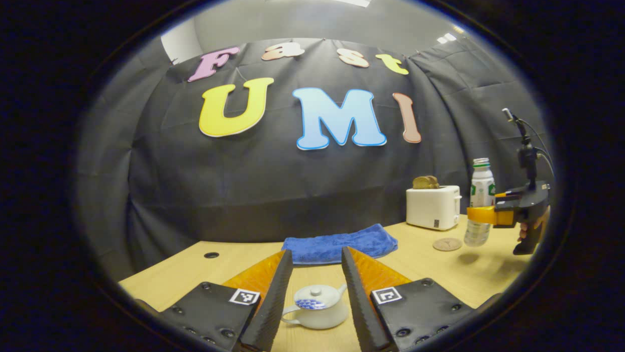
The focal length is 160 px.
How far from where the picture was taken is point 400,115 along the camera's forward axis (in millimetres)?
662

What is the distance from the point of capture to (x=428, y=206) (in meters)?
0.469

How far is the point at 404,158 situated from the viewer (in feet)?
2.090

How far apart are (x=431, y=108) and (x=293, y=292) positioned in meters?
1.140

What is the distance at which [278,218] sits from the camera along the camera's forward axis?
0.566 m

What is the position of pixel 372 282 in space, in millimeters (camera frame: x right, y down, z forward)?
(37, 73, 72)

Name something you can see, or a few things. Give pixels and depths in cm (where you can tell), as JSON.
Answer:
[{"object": "round coaster", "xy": [447, 244]}, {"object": "folded blue towel", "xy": [340, 243], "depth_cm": 45.7}, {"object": "white teapot", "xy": [316, 311]}, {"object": "white toaster", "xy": [433, 207], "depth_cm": 44.3}, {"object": "bottle", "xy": [481, 198]}, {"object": "wooden table", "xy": [191, 268], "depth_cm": 30.5}]

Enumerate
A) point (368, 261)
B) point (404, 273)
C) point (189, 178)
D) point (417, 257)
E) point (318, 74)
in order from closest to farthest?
1. point (368, 261)
2. point (404, 273)
3. point (417, 257)
4. point (189, 178)
5. point (318, 74)

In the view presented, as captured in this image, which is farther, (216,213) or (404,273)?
(216,213)

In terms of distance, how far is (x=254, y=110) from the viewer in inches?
22.90

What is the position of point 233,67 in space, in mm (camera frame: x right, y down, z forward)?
(-433, -688, 612)

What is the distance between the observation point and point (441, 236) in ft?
1.231

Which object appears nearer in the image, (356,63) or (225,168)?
(225,168)

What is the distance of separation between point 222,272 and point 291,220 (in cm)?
32.6

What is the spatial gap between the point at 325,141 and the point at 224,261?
60.4 cm

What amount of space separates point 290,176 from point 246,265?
1.230ft

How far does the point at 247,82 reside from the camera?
599mm

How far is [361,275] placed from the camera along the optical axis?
0.272ft
